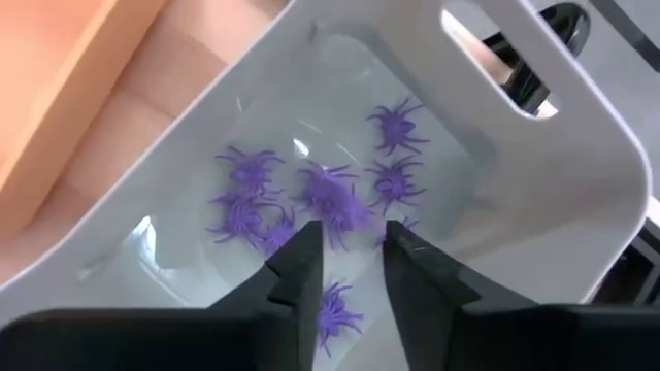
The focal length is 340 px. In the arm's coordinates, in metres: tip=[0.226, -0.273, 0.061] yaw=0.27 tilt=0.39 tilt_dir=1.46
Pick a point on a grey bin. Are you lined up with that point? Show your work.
Grey bin: at (578, 196)
Going straight down, the gripper lands at: (330, 222)
Gap right in the picture: about 0.090 m
Gap up in the picture: about 0.014 m
Picture right, in the arm's axes = (cos(yaw), sin(yaw)) = (cos(0.27), sin(0.27)) = (0.964, 0.267)
Picture up, in the arm's axes = (-sin(yaw), cos(yaw)) = (-0.267, 0.964)
Move = gap right * picture right + gap up * picture up = 0.090 * (0.964, 0.267) + 0.014 * (-0.267, 0.964) = (0.083, 0.038) m
New position = tip + move = (0.226, -0.273) + (0.083, 0.038) = (0.309, -0.235) m
Distance to move = sqrt(0.083^2 + 0.038^2) = 0.091 m
Lined up (within 0.02 m)? 0.091 >= 0.02, so no
